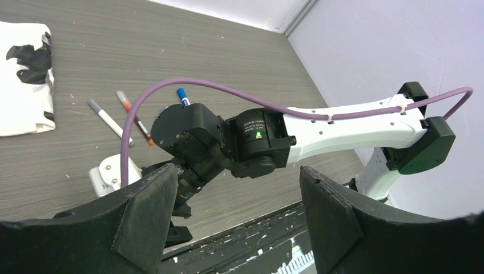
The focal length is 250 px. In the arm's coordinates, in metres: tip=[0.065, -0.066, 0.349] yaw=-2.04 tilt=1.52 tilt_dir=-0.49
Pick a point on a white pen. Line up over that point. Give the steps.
White pen: pixel (106, 118)
Spot straight below the gripper: (132, 262)
Offset right in the picture ≈ -0.114 m
Offset up in the picture ≈ 0.243 m
Picture right, in the arm's axes = (cos(yaw), sin(yaw)) = (cos(-2.04), sin(-2.04)) = (-0.452, -0.892)
Picture up, in the arm's axes = (-sin(yaw), cos(yaw)) = (0.892, -0.452)
Move = offset right · picture right + offset up · picture up = -0.114 · (-0.452, -0.892) + 0.243 · (0.892, -0.452) = (0.268, -0.008) m
New position = tip + move = (0.065, -0.066) + (0.268, -0.008) = (0.333, -0.074) m
Distance to move = √(0.268² + (-0.008)²) = 0.268 m
Lined up to begin with (within 0.02 m)? 0.268 ≥ 0.02, so no
